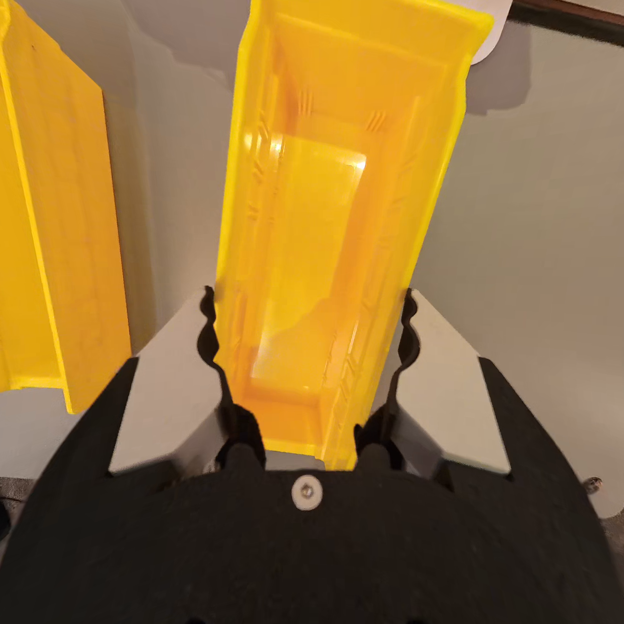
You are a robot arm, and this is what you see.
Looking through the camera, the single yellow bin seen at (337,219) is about 9.0 in away.
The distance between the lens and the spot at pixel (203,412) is 2.7 in.
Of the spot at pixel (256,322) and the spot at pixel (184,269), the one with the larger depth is the spot at pixel (184,269).
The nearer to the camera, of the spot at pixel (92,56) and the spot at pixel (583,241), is the spot at pixel (92,56).
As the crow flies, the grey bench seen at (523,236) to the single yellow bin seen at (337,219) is 8.8 in.
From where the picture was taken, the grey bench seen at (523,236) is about 11.6 in away.
